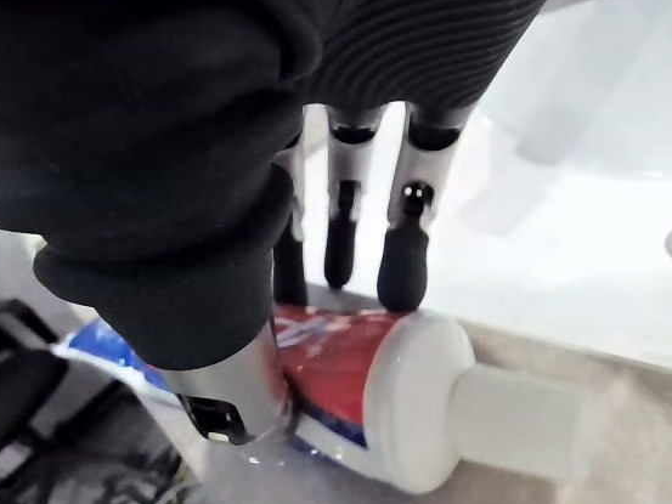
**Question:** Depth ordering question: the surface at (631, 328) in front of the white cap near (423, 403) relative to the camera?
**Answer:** No

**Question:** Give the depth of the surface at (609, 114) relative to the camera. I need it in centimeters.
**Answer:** The depth is 29.0cm.

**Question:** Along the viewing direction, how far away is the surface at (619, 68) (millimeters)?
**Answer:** Roughly 275mm from the viewpoint.

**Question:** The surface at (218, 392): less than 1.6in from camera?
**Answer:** No

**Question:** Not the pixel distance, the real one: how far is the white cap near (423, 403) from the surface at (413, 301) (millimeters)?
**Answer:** Around 53mm.

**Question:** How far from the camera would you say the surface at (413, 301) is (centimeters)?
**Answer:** Looks like 14.6cm.

